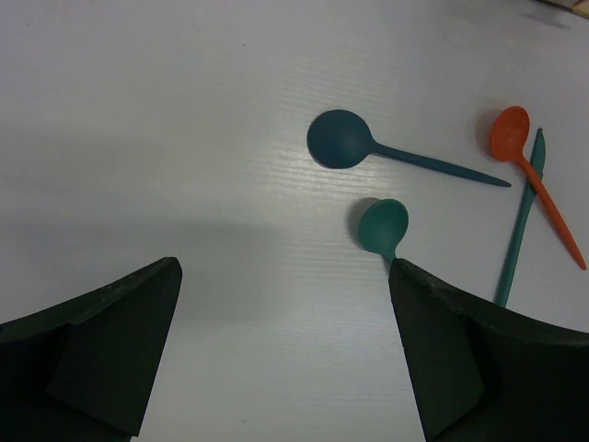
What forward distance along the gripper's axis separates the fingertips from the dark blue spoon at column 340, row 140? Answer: about 12.6 centimetres
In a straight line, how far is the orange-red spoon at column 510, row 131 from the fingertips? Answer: about 23.5 centimetres
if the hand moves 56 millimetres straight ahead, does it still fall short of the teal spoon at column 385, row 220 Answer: yep
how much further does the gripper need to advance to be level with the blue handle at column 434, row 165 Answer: about 13.0 centimetres
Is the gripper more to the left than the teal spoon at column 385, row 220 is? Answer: yep
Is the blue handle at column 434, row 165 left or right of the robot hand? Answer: right
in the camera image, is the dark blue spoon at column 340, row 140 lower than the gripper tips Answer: nope
